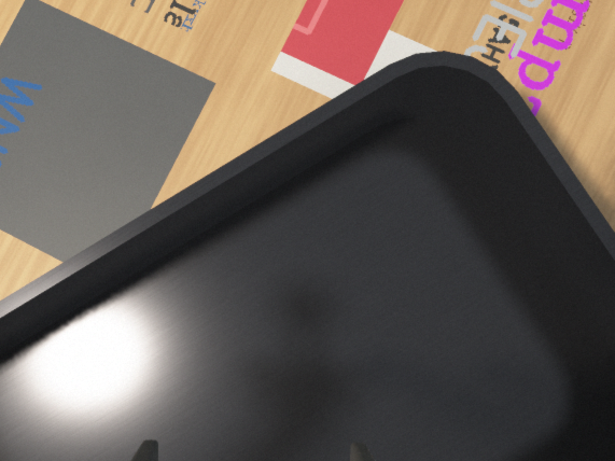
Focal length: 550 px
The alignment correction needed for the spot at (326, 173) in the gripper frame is 1.3 inches to the right and 2.4 inches up.
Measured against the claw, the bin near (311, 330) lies right.
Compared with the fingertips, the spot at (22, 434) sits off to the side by 4.5 inches to the left.
